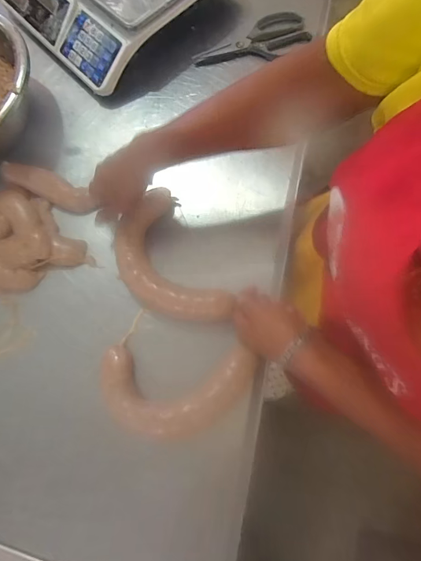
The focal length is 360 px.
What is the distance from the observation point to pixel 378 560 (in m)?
1.175

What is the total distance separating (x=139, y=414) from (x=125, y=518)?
12.0cm

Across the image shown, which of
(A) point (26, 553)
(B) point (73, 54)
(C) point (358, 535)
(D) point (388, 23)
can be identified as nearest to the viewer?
(D) point (388, 23)

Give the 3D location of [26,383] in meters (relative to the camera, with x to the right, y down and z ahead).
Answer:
(-0.243, 0.127, 0.495)

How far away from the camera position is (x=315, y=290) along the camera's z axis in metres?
0.489

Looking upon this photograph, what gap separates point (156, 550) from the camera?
46.6 cm

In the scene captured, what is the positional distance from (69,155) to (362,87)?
449 millimetres

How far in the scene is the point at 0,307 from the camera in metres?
0.505

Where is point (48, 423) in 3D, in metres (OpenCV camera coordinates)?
(-0.207, 0.173, 0.488)

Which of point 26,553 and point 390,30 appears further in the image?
point 26,553

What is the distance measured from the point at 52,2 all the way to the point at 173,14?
0.211m

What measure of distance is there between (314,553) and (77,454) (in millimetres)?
1093

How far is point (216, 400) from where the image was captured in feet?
1.517

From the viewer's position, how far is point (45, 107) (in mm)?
576

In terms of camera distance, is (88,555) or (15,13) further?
(15,13)

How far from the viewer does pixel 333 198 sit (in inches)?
13.27

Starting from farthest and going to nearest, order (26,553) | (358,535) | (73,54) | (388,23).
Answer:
(358,535) > (73,54) > (26,553) > (388,23)

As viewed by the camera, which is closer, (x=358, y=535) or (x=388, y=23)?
(x=388, y=23)

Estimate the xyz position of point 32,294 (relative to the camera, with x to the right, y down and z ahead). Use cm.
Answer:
(-25.2, 1.3, 50.8)

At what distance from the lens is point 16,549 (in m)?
0.457

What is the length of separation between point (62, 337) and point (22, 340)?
55 mm

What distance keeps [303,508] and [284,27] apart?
134.8 cm

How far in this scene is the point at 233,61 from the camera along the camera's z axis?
56.1 cm
